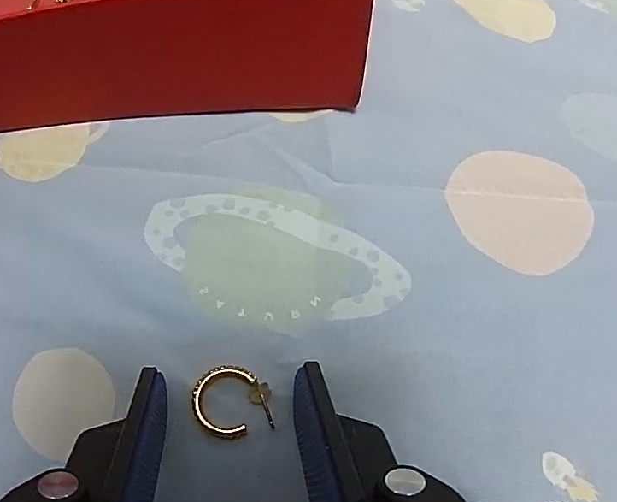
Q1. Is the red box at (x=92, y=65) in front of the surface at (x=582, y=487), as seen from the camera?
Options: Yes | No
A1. No

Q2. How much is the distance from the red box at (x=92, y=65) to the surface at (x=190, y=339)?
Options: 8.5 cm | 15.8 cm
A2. 8.5 cm

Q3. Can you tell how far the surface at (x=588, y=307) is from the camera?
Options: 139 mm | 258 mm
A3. 139 mm

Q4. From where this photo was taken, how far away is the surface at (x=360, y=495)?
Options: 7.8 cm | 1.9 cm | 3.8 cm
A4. 7.8 cm

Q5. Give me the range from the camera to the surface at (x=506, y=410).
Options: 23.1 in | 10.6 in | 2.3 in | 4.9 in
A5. 4.9 in

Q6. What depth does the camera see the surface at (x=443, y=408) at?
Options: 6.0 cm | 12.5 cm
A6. 12.5 cm

